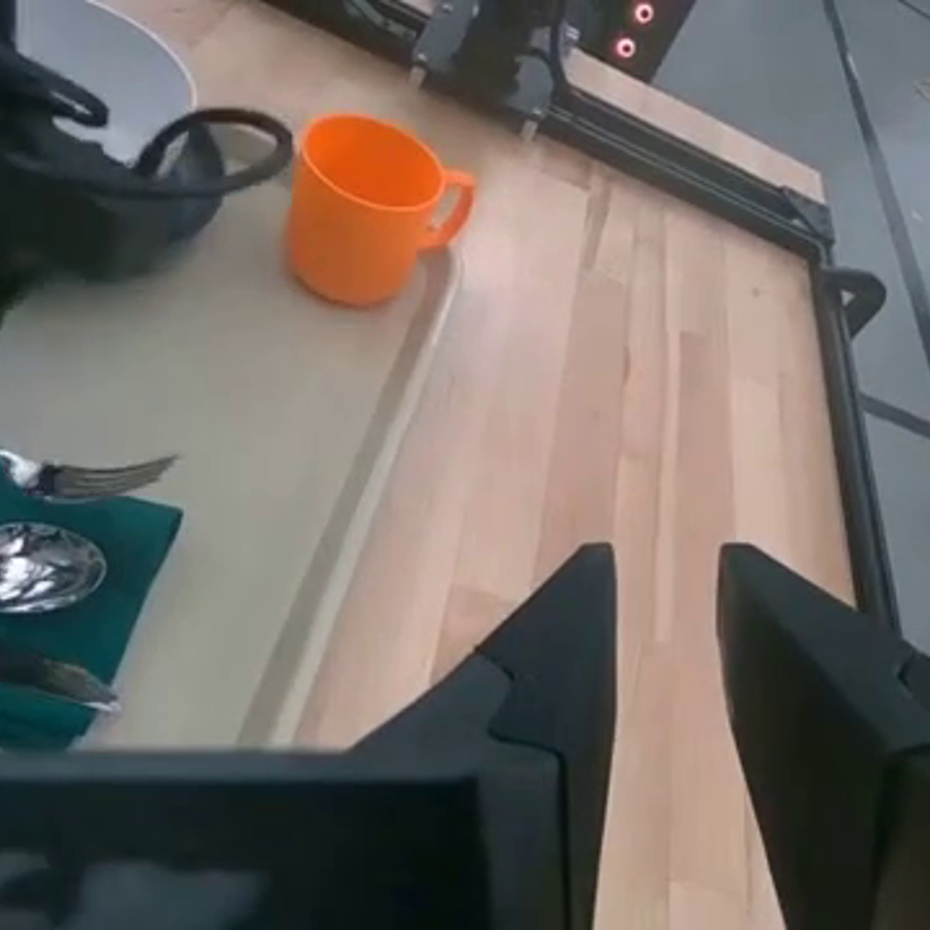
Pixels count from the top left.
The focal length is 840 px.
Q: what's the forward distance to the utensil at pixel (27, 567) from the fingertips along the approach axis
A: That'd be 22.3cm.
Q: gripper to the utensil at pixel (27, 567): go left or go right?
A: It's left for the utensil at pixel (27, 567).
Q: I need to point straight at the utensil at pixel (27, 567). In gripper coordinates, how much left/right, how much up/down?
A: It's 24.7cm left and 11.3cm down in the gripper's frame.
